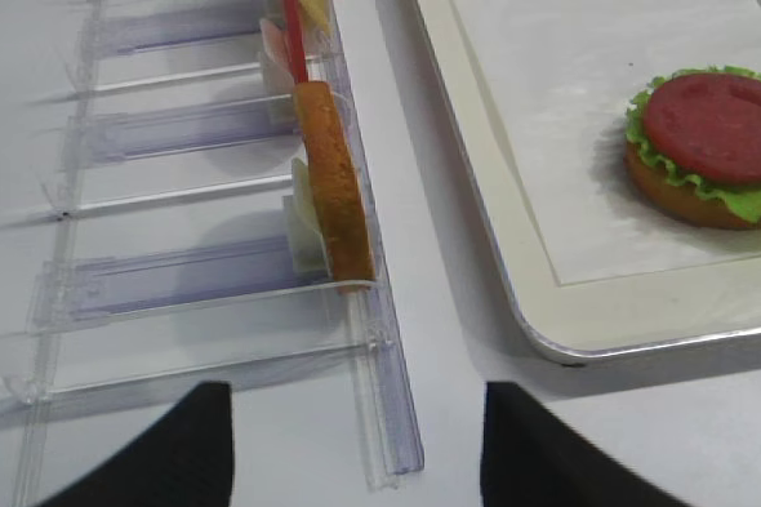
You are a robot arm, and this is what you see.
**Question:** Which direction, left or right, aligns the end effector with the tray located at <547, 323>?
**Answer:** right

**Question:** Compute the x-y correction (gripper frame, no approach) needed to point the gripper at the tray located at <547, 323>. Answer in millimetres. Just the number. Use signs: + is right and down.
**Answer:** 93, 60

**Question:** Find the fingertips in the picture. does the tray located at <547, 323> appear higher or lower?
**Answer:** higher

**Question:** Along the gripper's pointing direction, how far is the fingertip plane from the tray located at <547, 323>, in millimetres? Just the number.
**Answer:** 173

